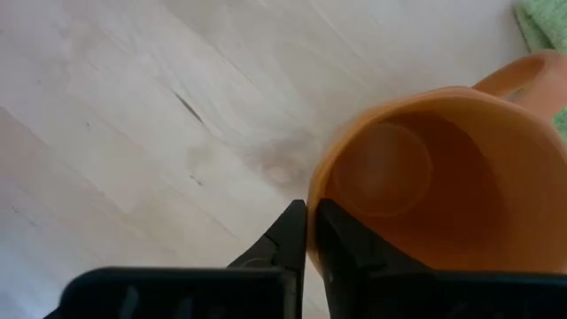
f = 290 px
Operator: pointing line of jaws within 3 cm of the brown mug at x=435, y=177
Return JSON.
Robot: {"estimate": false}
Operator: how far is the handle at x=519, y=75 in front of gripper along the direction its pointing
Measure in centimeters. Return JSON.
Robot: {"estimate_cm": 3.2}
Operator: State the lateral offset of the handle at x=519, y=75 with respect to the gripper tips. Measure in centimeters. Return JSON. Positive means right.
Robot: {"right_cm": 9.0}
